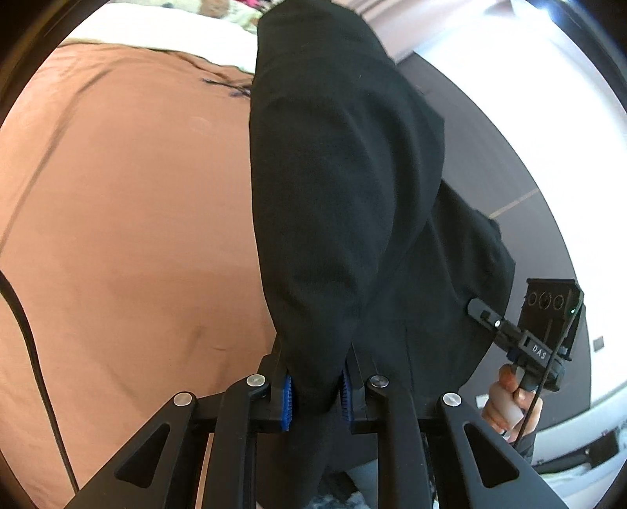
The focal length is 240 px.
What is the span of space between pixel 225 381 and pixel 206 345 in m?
0.049

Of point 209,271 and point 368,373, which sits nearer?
point 368,373

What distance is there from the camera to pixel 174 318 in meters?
0.243

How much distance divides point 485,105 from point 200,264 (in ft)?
5.550

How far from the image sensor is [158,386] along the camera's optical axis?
19.6cm

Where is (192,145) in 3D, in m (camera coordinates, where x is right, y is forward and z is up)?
(-0.227, 0.367, 0.233)

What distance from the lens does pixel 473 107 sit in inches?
39.12

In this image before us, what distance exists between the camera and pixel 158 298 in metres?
0.238

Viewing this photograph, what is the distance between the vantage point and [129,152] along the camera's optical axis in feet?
0.882

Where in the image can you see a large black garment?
(337, 188)

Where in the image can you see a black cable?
(35,352)

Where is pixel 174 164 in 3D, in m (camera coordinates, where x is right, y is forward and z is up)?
(-0.231, 0.323, 0.175)

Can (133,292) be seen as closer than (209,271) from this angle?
Yes

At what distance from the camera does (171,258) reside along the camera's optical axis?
0.269 m

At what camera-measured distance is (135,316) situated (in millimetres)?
211

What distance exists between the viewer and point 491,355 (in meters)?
1.098

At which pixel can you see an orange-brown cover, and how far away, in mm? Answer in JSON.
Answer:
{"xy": [129, 219], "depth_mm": 242}

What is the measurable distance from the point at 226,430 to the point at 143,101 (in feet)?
1.912

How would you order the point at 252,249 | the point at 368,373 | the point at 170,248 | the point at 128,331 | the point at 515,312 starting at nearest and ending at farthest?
the point at 368,373
the point at 128,331
the point at 170,248
the point at 252,249
the point at 515,312

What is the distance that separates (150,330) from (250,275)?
0.165 metres
